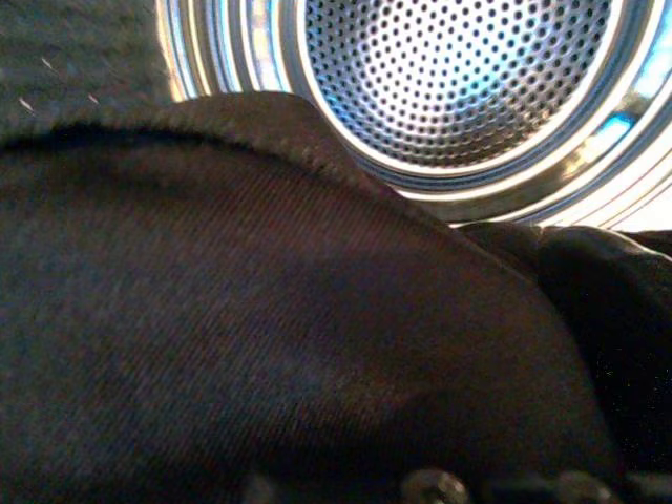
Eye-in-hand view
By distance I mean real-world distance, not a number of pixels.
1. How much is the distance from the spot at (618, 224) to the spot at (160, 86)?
0.440 m
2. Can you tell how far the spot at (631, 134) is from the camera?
0.388 m
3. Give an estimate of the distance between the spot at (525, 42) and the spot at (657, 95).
0.127 m
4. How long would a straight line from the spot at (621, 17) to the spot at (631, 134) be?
0.106 m
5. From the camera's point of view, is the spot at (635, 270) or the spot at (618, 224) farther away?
the spot at (618, 224)
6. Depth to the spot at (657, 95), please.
0.374 m
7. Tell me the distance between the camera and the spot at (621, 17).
0.384 m
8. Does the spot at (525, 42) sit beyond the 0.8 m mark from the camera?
no
